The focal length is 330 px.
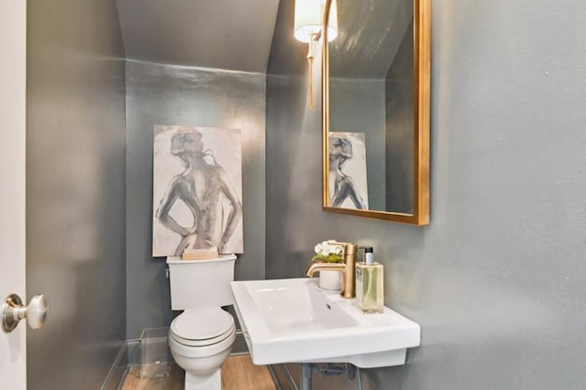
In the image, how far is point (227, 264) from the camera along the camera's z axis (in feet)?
8.17

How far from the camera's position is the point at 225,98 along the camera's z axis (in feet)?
9.14

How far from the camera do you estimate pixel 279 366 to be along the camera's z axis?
7.15 ft

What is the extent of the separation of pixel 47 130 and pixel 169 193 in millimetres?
1372

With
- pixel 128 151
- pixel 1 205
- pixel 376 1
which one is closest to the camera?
pixel 1 205

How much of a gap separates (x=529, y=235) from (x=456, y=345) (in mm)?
327

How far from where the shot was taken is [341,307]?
1.08 m

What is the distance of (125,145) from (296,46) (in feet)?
4.87

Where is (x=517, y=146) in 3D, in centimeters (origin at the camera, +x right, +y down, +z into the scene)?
(42, -9, 63)

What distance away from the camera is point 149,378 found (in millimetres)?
2355

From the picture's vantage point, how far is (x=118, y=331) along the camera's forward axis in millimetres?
2287

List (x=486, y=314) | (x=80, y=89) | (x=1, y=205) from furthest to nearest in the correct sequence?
(x=80, y=89) → (x=486, y=314) → (x=1, y=205)

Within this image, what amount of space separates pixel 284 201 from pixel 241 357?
134cm

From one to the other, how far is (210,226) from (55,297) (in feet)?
4.68

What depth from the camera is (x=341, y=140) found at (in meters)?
1.41

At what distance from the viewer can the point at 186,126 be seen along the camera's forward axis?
2623mm

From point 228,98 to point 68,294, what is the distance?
6.33 ft

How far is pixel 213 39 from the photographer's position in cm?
257

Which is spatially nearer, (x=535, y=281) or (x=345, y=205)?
(x=535, y=281)

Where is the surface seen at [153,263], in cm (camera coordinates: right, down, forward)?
(-109, 53, 260)

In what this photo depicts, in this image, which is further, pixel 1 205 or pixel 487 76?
pixel 487 76

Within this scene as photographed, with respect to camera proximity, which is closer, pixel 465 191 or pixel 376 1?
pixel 465 191

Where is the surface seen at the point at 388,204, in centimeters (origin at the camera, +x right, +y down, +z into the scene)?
(30, 3, 105)
